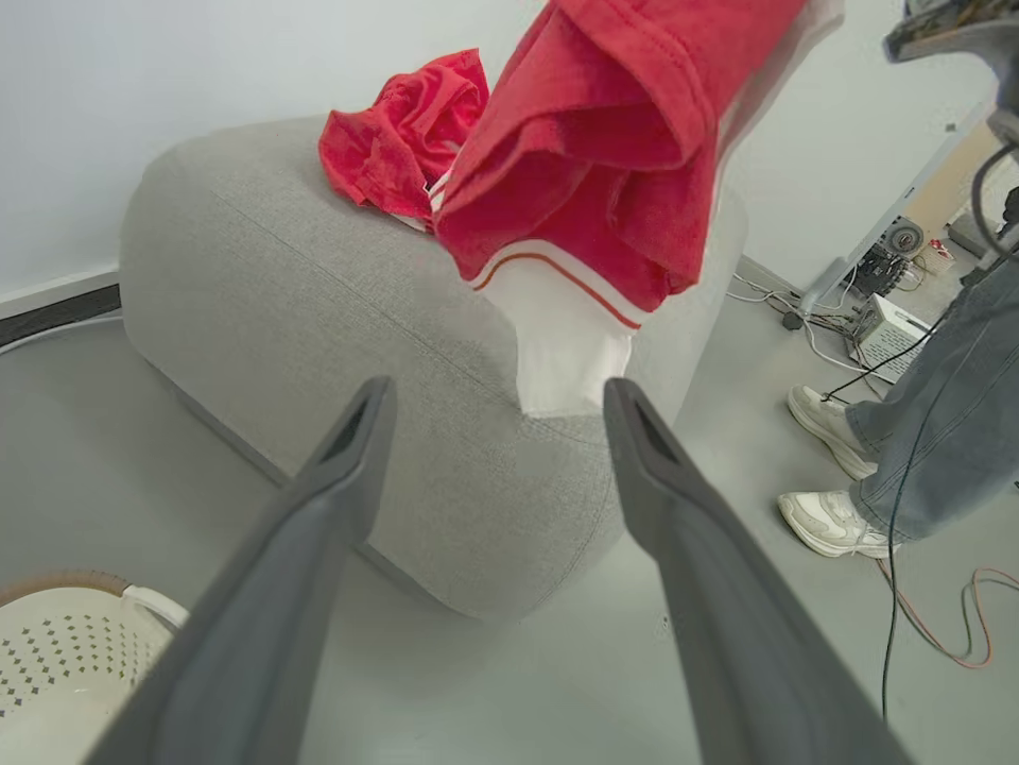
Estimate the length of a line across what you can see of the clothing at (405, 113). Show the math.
Physical size ≈ 13.0 cm
Opposite edges: (361, 206), (431, 61)
Apparent size = √((431 - 361)² + (206 - 61)²) = 161 px
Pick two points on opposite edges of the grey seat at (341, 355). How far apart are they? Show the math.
Physical size ≈ 47.9 cm
Opposite edges: (160, 158), (556, 588)
Apparent size = √((556 - 160)² + (588 - 158)²) = 585 px
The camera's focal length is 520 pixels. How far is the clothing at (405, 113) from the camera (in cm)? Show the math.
Distance = focal length × physical size / apparent size = 520 × 13.0 / 161 = 42.0 cm
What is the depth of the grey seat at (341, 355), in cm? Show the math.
Distance = focal length × physical size / apparent size = 520 × 47.9 / 585 = 42.6 cm
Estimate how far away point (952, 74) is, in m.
1.198
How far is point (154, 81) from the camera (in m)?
0.527
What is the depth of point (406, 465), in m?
0.383
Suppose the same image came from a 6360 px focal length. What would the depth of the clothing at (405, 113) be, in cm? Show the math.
Distance = focal length × physical size / apparent size = 6360 × 13.0 / 161 = 513.5 cm
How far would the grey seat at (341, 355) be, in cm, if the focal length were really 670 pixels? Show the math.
Distance = focal length × physical size / apparent size = 670 × 47.9 / 585 = 54.9 cm
